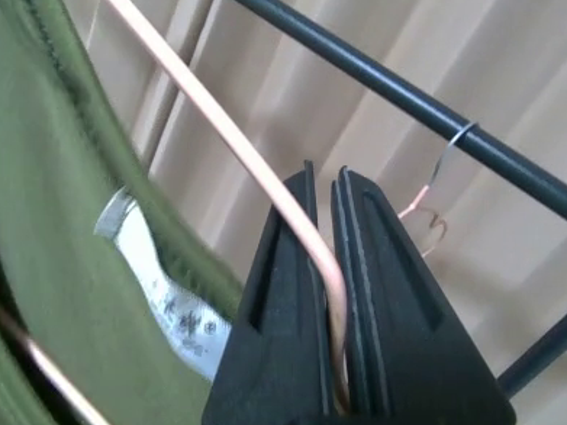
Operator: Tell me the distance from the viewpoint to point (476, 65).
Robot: 51.8 cm
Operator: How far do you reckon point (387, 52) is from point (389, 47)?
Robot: 0.7 cm
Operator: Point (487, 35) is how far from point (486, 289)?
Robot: 33.3 cm
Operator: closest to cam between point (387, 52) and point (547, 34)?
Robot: Point (547, 34)
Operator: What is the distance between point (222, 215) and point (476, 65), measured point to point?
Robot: 44.8 cm
